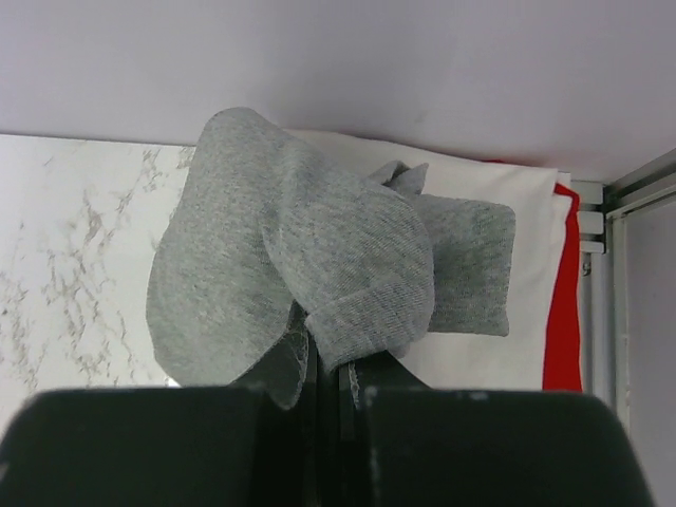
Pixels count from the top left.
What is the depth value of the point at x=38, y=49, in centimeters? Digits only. 27.2
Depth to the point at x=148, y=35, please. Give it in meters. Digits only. 0.248
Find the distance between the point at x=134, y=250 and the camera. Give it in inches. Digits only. 15.2
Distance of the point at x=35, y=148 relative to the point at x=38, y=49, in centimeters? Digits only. 17.2
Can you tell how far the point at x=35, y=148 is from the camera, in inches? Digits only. 16.0
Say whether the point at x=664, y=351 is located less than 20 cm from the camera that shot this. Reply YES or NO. NO
